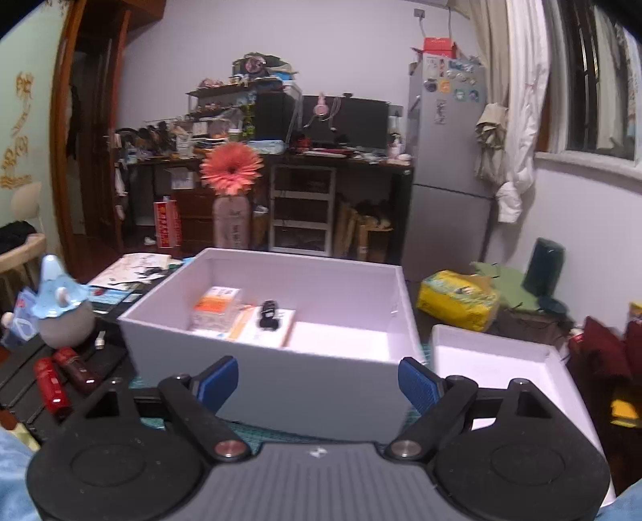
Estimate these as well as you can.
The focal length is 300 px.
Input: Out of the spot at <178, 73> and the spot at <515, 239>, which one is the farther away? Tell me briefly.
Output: The spot at <178, 73> is further away.
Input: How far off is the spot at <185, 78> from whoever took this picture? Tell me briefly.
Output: It's about 1.81 m away.
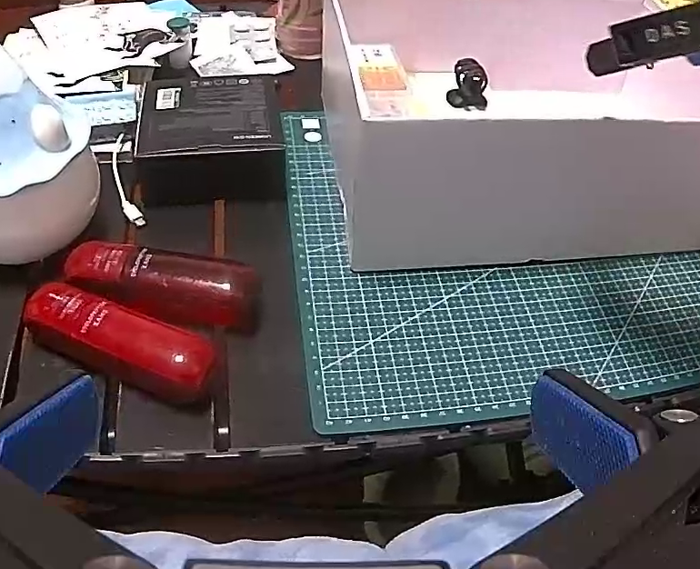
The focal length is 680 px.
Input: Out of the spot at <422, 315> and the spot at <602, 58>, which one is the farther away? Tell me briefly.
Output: The spot at <422, 315> is further away.
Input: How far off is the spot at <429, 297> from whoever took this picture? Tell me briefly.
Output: It's about 0.41 m away.
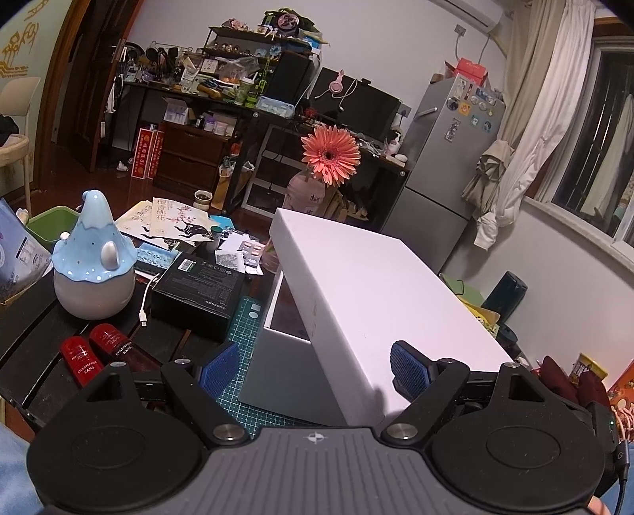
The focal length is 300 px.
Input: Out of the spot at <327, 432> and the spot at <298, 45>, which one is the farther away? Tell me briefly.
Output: The spot at <298, 45> is further away.
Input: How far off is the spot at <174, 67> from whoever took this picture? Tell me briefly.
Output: It's about 1.56 m away.
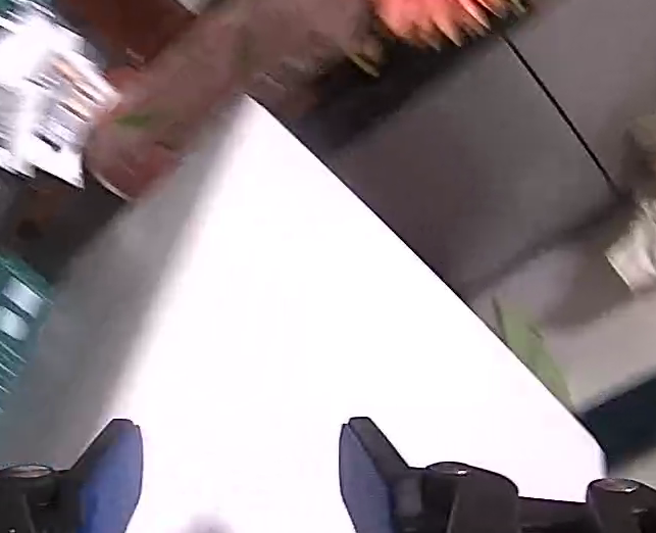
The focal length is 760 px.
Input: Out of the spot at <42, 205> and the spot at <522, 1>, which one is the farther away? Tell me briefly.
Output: The spot at <522, 1> is further away.
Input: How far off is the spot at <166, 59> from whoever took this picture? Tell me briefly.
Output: It's about 0.41 m away.
